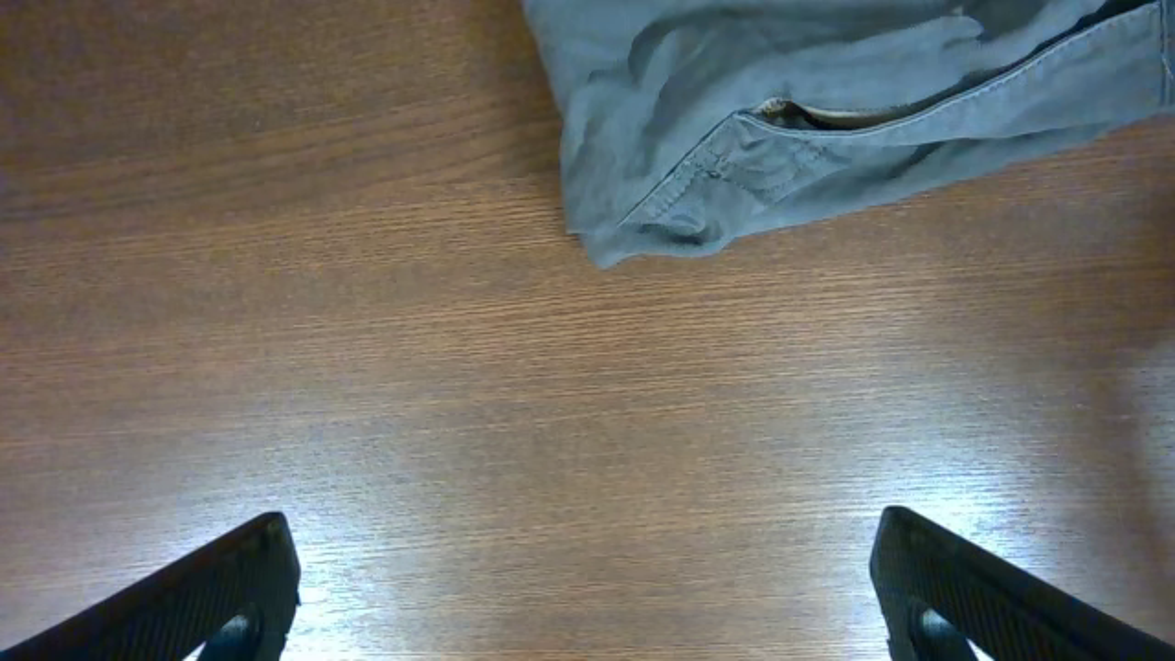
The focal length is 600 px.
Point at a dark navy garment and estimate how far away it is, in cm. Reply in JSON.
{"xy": [768, 112], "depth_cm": 19.9}
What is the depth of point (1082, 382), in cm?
25.5
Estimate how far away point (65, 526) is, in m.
0.300
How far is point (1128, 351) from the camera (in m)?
0.252
